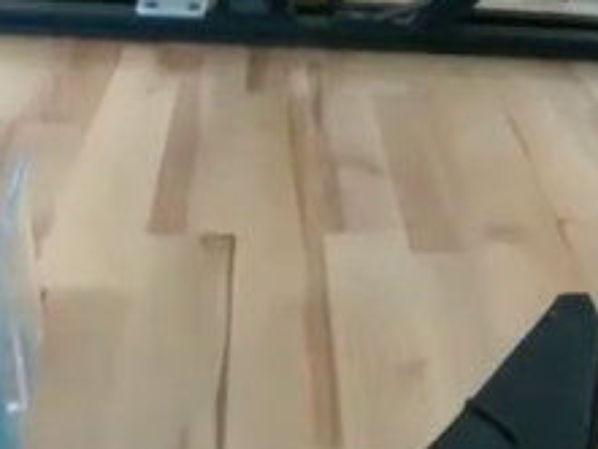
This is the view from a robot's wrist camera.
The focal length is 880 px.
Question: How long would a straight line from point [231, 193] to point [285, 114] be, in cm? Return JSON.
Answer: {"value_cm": 11.8}

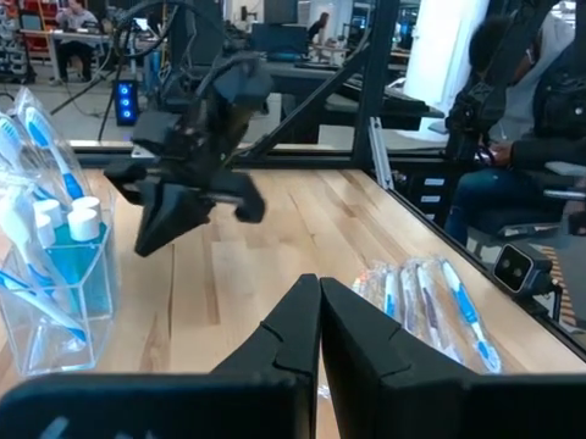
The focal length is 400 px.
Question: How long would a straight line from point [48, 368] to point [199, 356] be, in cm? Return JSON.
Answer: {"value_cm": 10.1}

